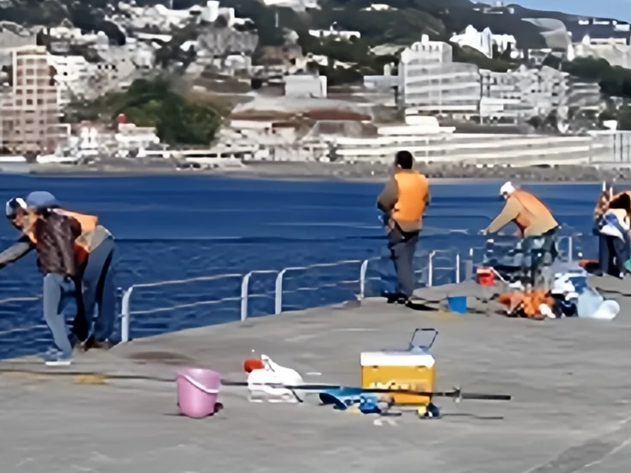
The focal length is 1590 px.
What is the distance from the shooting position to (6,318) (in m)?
30.8

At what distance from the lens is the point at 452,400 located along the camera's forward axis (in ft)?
36.6

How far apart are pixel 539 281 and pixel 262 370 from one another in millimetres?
7706

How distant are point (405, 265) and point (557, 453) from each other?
29.8 ft

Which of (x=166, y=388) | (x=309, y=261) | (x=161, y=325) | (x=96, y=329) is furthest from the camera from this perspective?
(x=309, y=261)

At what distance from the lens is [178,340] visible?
1465cm

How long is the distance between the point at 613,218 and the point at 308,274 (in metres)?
23.0

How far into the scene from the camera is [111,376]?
1204cm

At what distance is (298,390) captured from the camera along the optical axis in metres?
11.0

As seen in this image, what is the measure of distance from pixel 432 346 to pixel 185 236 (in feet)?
182

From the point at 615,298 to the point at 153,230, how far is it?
182ft

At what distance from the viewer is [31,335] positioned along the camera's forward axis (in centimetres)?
2737

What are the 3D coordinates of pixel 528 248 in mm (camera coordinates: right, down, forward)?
(2439, 132, 18111)

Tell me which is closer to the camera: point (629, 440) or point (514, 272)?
point (629, 440)

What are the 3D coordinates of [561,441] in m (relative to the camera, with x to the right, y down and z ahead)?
(1.48, 1.24, 9.60)

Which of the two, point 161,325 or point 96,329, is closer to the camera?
point 96,329

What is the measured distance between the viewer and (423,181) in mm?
17768

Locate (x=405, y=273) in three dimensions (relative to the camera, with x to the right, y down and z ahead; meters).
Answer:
(1.03, 0.43, 18.22)

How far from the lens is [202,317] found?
33.6 m

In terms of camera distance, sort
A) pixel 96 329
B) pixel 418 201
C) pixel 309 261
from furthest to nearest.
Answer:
pixel 309 261, pixel 418 201, pixel 96 329

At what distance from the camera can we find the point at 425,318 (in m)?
17.0

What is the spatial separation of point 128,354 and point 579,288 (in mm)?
5937

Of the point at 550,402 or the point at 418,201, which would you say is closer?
the point at 550,402
